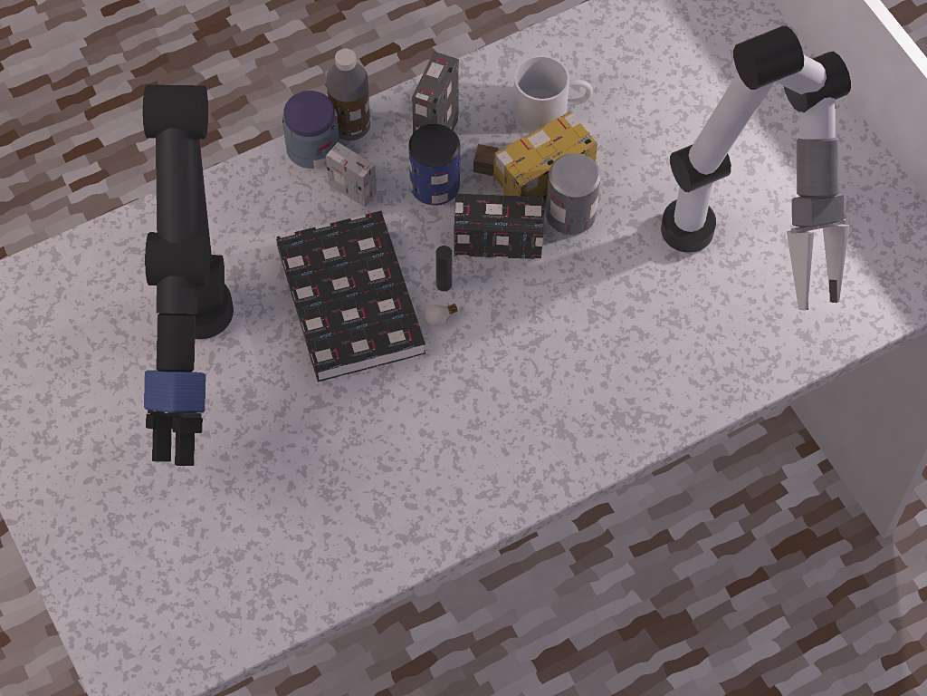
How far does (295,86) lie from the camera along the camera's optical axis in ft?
13.674

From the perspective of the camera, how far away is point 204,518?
107.76 inches

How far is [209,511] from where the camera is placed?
274.2 cm

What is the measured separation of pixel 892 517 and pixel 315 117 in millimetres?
1353

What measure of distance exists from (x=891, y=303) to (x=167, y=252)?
104.4 cm

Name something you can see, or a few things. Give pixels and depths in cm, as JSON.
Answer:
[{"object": "box", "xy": [538, 156], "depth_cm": 293.0}, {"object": "can", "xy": [572, 193], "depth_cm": 286.1}]

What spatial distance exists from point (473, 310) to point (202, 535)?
0.505m

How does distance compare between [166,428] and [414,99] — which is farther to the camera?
[414,99]

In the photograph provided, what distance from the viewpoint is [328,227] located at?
2.925 meters

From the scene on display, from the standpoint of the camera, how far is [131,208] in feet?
9.751

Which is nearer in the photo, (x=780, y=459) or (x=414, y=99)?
(x=414, y=99)

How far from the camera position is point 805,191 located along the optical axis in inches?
101.07

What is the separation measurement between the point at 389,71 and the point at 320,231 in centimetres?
133.0

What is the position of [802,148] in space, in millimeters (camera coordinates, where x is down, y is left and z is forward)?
(-253, -429, 2560)

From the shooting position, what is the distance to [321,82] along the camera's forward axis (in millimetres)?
4173

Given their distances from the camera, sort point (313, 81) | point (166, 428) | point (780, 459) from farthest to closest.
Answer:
point (313, 81) → point (780, 459) → point (166, 428)

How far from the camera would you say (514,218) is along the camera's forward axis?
2.883m

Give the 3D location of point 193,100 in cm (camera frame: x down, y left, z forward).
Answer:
(-31.4, 34.3, 256.8)
